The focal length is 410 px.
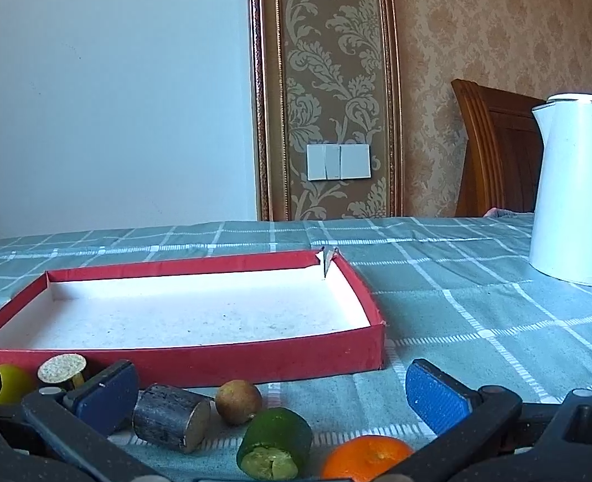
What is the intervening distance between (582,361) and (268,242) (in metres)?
0.482

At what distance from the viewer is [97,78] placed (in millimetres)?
880

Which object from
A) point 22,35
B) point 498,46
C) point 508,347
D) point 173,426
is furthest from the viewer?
point 498,46

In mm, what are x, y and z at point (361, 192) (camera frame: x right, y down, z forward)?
(173, -130, 1088)

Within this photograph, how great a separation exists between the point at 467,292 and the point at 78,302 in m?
0.420

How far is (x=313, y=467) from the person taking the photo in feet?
0.621

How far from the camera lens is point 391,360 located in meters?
0.295

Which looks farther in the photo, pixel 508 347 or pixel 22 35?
pixel 22 35

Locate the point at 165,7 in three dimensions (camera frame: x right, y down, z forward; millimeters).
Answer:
(-314, -586, 879)

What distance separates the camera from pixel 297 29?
0.945m

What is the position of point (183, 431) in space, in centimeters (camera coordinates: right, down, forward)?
(-5.5, 9.4, 18.5)

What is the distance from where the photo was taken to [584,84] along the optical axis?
1.434 metres

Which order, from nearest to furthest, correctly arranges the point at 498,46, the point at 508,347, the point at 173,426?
the point at 173,426, the point at 508,347, the point at 498,46

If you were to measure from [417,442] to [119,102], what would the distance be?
0.969 metres

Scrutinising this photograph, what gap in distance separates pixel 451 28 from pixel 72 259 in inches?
49.31

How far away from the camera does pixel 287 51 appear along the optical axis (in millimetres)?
948

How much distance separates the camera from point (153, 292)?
42.2cm

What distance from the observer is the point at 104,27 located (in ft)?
2.804

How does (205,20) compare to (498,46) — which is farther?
(498,46)

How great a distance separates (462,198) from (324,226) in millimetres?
679

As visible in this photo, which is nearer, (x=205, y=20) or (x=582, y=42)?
(x=205, y=20)

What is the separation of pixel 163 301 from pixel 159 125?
26.28 inches

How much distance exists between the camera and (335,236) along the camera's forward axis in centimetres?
66.3
